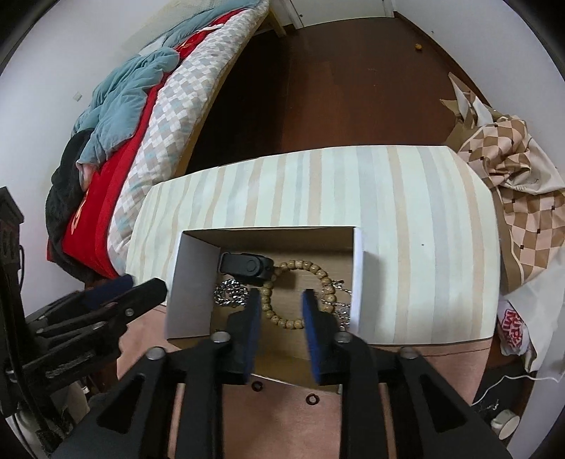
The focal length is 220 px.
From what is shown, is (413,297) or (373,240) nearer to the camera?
(413,297)

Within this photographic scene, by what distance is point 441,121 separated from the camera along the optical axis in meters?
0.60

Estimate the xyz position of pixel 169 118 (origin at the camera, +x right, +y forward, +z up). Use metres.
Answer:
(-0.294, 0.453, 0.321)

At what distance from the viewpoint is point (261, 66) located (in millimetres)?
1148

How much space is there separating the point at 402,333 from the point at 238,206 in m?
0.24

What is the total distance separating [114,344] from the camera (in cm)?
7.6

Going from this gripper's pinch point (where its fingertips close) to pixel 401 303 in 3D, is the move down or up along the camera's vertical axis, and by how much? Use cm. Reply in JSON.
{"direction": "down", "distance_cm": 2.2}

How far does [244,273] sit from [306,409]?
0.519ft

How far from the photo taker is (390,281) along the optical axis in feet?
0.60

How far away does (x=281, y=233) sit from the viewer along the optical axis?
0.17 meters

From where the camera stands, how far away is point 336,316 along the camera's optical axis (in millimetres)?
192

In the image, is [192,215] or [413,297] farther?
[192,215]

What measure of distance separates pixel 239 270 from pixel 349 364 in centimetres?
14.1

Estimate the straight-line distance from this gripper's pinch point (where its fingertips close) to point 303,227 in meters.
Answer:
0.06

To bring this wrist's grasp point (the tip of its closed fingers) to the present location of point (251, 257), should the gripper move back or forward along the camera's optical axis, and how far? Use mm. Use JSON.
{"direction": "forward", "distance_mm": 57}

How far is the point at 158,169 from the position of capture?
0.43 m

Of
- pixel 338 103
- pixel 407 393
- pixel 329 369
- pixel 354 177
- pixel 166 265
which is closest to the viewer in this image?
pixel 407 393

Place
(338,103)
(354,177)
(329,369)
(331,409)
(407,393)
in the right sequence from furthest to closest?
(338,103) → (354,177) → (331,409) → (329,369) → (407,393)

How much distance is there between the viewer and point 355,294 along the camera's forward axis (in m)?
0.13

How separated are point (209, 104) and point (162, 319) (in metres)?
0.60

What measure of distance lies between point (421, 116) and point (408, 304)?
2.847 ft

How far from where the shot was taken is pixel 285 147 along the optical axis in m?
0.84

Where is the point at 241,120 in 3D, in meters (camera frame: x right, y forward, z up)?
(-0.207, 1.007, 0.626)

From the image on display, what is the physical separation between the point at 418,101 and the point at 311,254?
0.95m

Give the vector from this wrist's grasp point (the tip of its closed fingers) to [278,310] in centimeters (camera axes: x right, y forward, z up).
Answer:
(-0.3, 8.8, -3.7)

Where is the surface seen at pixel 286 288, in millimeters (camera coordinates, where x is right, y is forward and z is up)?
(6, 221, -50)

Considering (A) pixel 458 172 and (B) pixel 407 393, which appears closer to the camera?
(B) pixel 407 393
